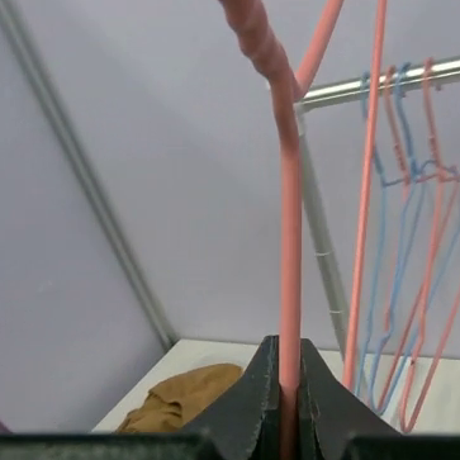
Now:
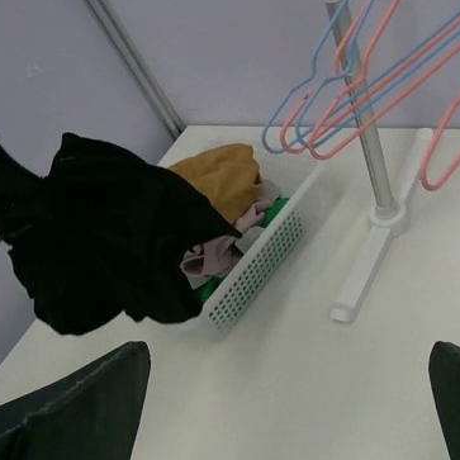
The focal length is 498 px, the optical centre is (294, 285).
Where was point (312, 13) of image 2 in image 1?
[303, 255]
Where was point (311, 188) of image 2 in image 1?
hidden
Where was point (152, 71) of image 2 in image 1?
[155, 290]
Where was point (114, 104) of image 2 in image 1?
[114, 316]
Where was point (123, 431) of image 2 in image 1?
on the gripper
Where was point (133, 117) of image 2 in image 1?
[130, 328]
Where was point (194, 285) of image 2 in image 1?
out of view
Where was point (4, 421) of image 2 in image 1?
on the gripper
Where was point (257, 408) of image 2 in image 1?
out of view
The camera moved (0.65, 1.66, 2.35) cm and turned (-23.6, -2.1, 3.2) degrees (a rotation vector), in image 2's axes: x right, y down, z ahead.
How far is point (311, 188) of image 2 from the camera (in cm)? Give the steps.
In image 1: hidden, so can't triangulate
Depth by eye ≈ 70.6 cm
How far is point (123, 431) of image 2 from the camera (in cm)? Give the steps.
In image 1: it moves with the camera, so can't triangulate
Depth by eye ≈ 12.7 cm
